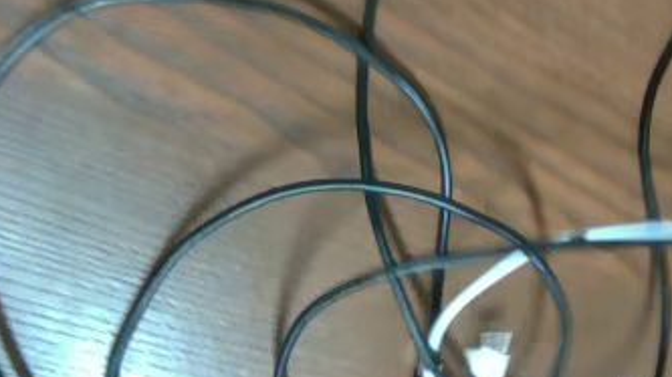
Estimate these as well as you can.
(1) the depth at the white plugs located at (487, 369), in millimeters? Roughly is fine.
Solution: 318 mm.
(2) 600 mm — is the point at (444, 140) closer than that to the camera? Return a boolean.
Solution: True
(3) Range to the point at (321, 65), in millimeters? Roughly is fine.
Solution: 263 mm.
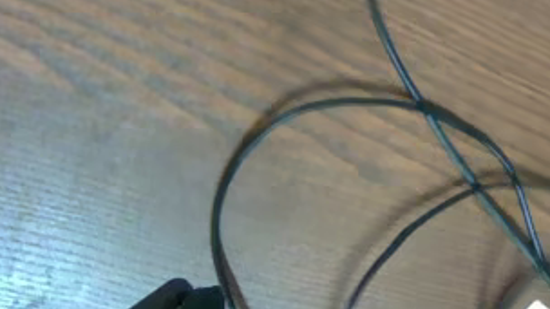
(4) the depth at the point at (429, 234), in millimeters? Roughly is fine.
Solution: 368 mm.
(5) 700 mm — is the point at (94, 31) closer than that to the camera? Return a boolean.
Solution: True
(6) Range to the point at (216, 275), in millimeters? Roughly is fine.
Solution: 348 mm.
